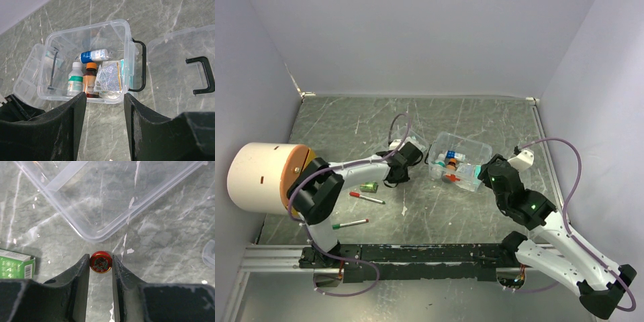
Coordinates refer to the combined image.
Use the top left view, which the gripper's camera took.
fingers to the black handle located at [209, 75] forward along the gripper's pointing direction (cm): 9.5
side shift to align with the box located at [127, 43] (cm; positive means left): -3.5
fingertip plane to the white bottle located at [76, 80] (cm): 14.8
